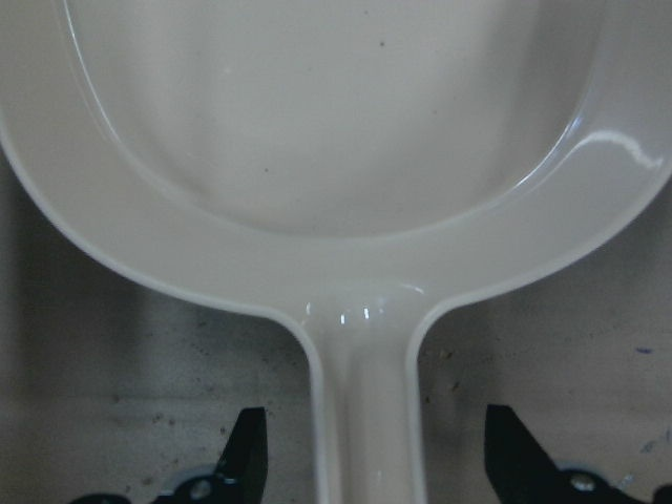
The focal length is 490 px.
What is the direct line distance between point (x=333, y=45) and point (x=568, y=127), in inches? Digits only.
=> 3.7
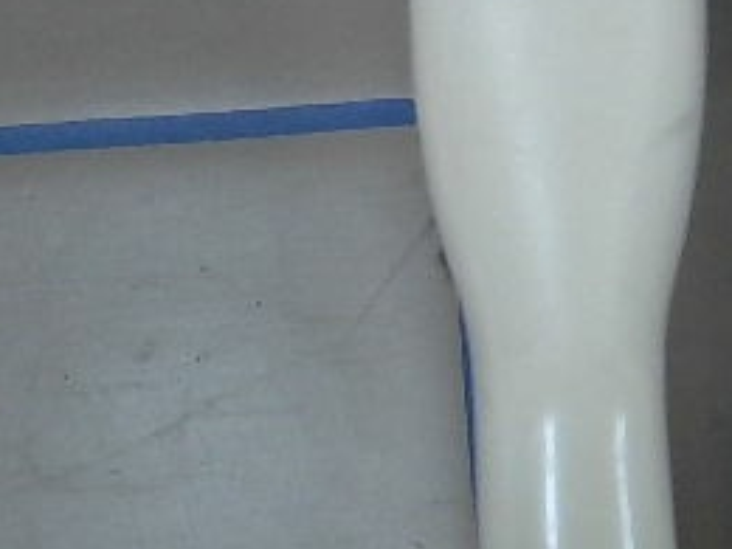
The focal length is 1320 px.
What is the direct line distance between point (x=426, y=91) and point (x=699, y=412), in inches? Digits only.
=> 13.3
